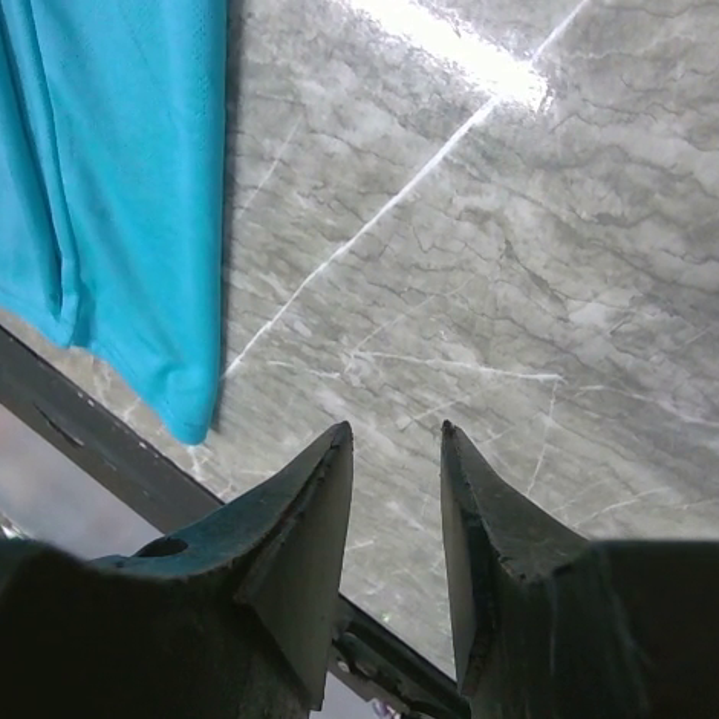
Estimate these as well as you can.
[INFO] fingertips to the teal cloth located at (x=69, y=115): 22.7 cm
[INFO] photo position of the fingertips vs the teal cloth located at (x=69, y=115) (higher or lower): lower
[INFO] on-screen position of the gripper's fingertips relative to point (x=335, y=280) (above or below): below
